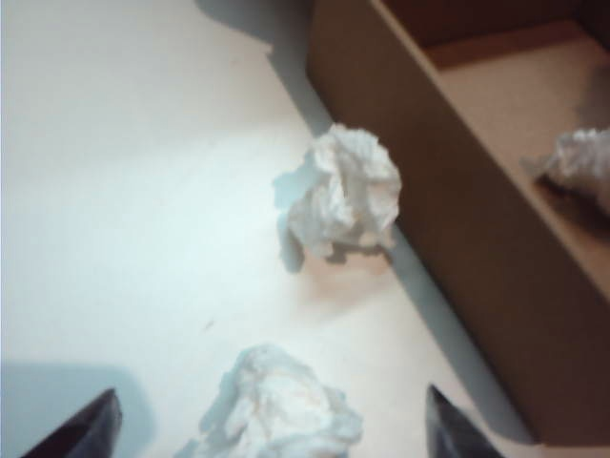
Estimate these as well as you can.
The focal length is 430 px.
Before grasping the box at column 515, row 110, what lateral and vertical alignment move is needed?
right 4.4 inches / up 1.0 inches
